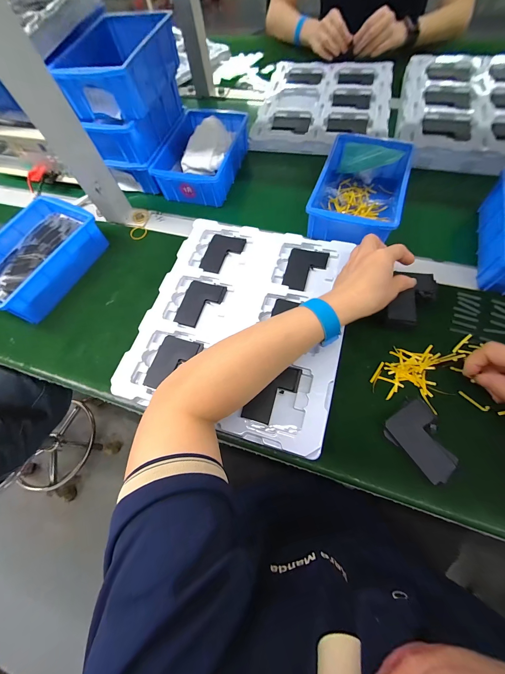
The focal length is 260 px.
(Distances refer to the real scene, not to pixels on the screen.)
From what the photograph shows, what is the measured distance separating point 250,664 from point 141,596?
0.219ft

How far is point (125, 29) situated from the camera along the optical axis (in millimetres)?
475

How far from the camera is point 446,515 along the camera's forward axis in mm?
269

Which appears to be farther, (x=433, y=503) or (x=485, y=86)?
(x=485, y=86)

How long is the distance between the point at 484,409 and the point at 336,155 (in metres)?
0.480

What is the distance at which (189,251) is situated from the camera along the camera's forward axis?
0.432 meters

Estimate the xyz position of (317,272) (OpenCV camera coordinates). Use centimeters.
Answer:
(10.1, -10.1, 40.3)

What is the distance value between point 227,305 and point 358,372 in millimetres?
208

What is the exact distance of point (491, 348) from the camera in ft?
0.883

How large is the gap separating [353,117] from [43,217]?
66.9 centimetres

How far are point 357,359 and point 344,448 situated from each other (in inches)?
4.54

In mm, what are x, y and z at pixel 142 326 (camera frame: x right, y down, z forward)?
(-161, -16, 377)

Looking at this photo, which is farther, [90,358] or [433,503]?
[90,358]

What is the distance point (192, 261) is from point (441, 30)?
108.5 centimetres

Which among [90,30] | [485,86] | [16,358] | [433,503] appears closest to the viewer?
[433,503]

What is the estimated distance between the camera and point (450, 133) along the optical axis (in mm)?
518

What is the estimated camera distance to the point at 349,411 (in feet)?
1.044

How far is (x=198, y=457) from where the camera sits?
0.700 ft

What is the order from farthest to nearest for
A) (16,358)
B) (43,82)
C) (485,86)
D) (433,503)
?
(485,86)
(16,358)
(43,82)
(433,503)

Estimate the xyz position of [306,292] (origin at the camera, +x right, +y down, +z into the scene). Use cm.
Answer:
(8.1, -6.7, 38.6)

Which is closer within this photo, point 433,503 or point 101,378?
point 433,503

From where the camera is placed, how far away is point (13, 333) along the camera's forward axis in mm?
417

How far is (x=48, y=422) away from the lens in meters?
0.685
